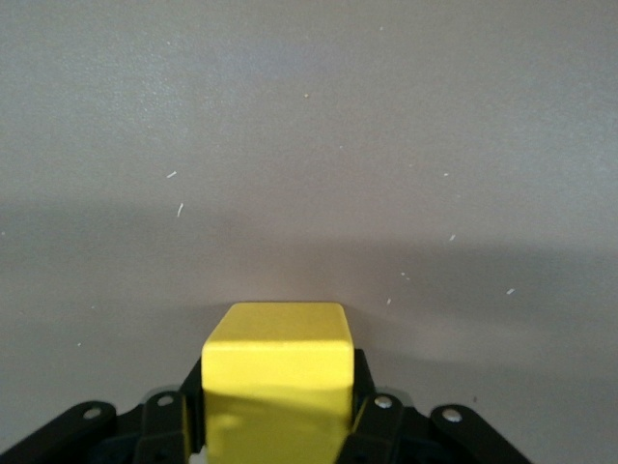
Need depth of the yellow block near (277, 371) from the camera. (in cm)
11.9 centimeters.
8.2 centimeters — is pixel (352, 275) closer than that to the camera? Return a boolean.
False
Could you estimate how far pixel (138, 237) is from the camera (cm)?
16.8 centimeters.
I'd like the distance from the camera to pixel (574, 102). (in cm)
14.9 centimeters.
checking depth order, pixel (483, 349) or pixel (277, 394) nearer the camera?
Pixel (277, 394).
